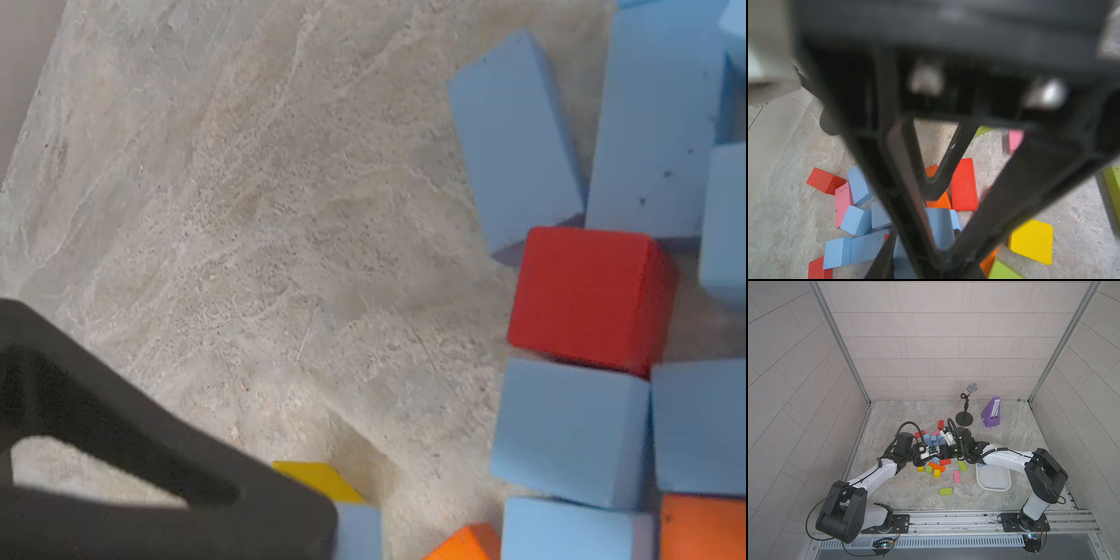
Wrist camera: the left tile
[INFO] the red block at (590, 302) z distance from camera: 0.174 meters.
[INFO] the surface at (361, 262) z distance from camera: 0.260 meters.
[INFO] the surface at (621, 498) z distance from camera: 0.163 meters.
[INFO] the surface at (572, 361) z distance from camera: 0.177 meters.
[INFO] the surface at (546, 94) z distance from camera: 0.211 meters.
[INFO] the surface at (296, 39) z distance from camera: 0.310 meters.
